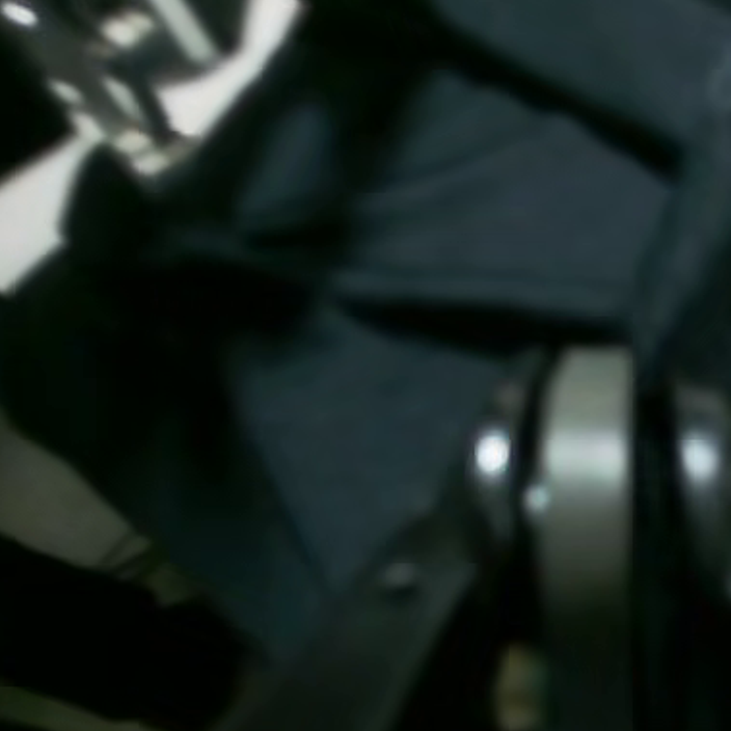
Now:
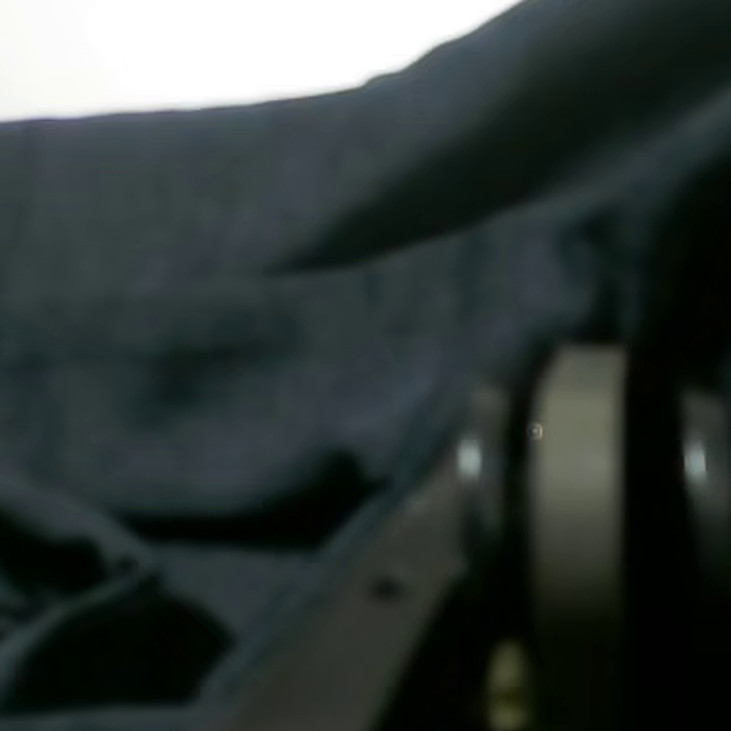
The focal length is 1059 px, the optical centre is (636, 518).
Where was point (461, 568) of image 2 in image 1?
on the gripper
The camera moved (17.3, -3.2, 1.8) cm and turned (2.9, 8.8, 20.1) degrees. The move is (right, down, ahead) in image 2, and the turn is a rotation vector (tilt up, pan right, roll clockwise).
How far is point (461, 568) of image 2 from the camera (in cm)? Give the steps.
Same point in image 1: it moves with the camera, so can't triangulate
Depth by eye ≈ 8.8 cm
